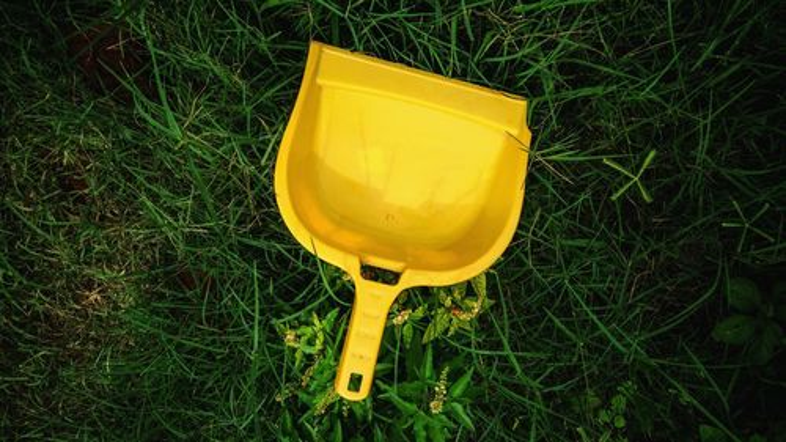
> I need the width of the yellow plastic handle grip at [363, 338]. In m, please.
~0.032 meters
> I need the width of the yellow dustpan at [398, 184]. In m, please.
~0.234 meters
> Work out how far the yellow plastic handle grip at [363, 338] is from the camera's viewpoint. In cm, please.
~75.0 centimeters
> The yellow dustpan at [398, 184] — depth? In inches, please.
~31.4 inches
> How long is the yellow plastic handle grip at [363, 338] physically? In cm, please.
~10.9 centimeters
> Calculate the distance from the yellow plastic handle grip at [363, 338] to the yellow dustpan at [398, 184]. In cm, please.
~15.4 centimeters
